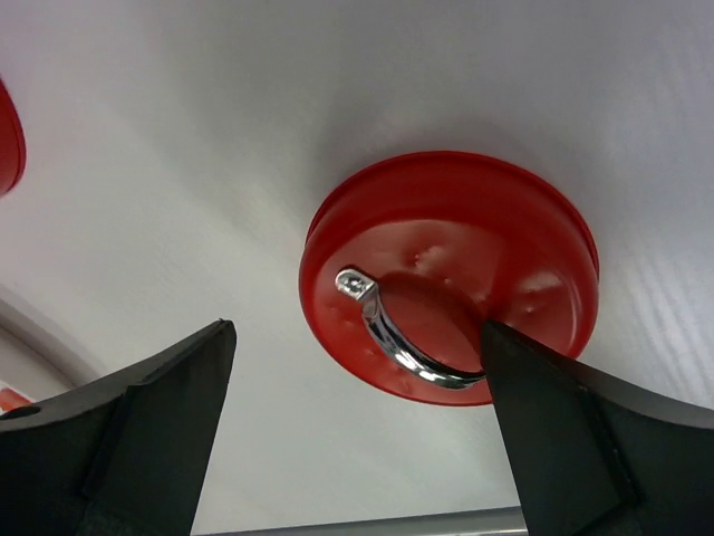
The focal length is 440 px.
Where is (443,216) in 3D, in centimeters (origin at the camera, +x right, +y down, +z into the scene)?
(2.3, -1.6, 12.3)

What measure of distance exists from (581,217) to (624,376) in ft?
0.273

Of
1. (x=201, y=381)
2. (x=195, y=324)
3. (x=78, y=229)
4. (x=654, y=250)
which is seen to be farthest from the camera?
(x=195, y=324)

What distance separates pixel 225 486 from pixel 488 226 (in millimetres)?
332

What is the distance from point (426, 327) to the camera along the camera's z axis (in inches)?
5.68

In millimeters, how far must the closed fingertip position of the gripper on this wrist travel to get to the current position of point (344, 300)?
11

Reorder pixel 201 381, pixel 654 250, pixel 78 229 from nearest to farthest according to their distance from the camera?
pixel 201 381, pixel 654 250, pixel 78 229

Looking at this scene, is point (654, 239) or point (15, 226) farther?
point (15, 226)

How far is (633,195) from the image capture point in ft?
0.429

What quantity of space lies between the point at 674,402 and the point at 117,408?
0.333 ft

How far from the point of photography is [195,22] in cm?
12.8

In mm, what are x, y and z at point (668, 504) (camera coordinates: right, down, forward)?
(44, 33, 62)

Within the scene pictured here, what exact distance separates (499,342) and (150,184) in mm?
142

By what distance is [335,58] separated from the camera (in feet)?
0.411

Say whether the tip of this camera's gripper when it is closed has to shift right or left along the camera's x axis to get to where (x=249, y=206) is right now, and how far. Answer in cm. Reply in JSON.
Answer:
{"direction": "left", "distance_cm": 4.1}

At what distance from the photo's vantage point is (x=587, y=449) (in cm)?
8.1

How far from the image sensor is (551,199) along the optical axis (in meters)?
0.131

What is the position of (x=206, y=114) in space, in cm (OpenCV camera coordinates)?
(-5.2, -5.3, 14.6)

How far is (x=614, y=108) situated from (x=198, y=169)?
0.136 metres

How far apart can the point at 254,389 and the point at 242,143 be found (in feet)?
0.493

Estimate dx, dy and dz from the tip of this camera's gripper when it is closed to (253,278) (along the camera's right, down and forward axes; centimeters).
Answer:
(-4.5, -1.7, 4.2)

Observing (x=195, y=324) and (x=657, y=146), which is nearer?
(x=657, y=146)

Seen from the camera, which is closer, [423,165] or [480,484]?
[423,165]

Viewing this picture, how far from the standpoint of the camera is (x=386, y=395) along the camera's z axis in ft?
0.737

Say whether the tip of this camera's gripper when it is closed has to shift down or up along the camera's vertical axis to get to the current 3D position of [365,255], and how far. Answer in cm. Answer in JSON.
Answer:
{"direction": "up", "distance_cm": 2.5}

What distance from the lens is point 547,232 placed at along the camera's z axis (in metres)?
0.123

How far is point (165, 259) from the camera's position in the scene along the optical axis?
0.196 m
